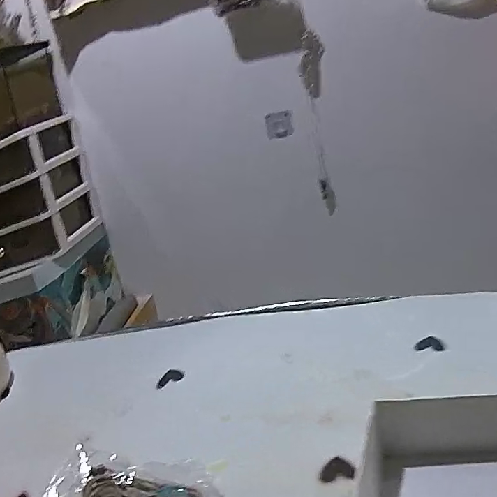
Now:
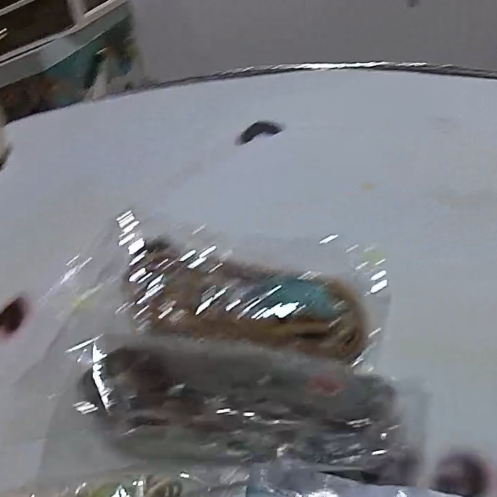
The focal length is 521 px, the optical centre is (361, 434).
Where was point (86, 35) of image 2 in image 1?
[70, 258]
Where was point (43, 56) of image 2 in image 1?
[36, 278]
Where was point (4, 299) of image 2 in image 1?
[15, 491]
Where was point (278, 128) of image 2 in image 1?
[181, 375]
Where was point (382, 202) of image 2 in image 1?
[231, 429]
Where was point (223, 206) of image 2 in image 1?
[142, 437]
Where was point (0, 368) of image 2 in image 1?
out of view
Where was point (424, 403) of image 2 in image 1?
out of view
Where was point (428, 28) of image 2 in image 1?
[347, 230]
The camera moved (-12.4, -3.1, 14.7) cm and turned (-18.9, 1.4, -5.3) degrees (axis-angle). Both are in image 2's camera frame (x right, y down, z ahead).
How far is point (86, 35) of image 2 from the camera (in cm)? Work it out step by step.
Same point in image 1: (70, 258)
Lens distortion: too large to triangulate
Depth by eye ≈ 60.9 cm
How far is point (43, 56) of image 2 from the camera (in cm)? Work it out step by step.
Same point in image 1: (36, 278)
Lens distortion: too large to triangulate
Depth by eye ≈ 54.2 cm
